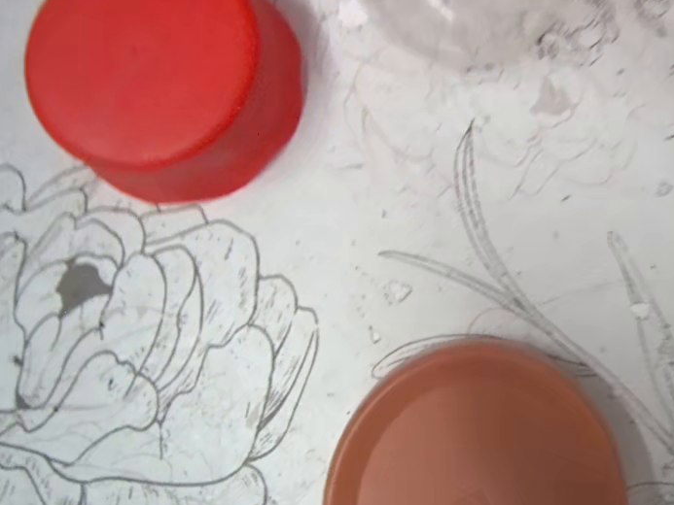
Could you estimate how far the spot at x=467, y=105 is from the camera? [mm]
Answer:
210 millimetres.
What's the straight distance from the spot at x=559, y=446 over to the spot at x=516, y=125? [mm]
Answer:
93 millimetres.
Need depth of the spot at x=362, y=379 from the camera. [mm]
Answer:
209 millimetres.
